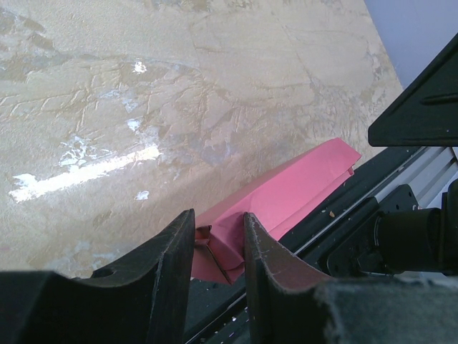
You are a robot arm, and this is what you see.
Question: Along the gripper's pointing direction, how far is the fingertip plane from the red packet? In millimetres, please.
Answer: 17

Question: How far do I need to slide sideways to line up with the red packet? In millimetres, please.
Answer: 36 right

